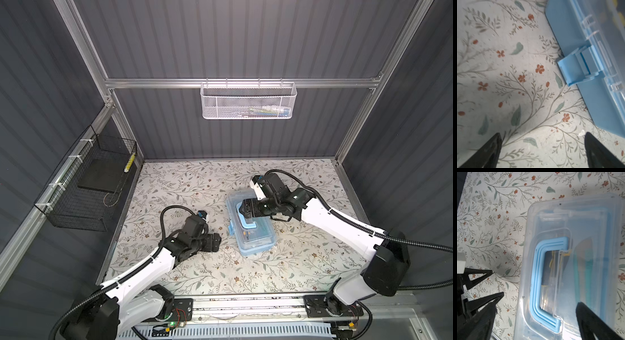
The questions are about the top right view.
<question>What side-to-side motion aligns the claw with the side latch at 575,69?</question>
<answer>2.2 inches right</answer>
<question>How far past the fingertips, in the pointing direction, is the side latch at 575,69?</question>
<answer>3.4 inches</answer>
